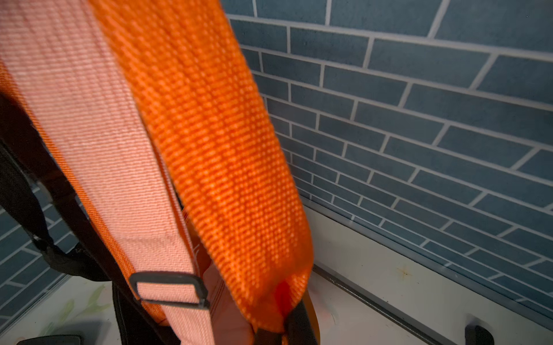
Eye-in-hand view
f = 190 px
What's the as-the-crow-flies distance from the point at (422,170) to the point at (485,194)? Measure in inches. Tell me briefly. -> Roughly 3.4 in.
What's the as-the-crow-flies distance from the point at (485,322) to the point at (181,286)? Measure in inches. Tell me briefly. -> Roughly 22.0 in.
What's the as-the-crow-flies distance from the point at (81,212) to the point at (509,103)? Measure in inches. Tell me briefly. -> Roughly 17.6 in.
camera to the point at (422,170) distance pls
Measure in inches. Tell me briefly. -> Looks like 12.8 in.
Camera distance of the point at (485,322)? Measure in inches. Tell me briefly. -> The depth is 14.6 in.
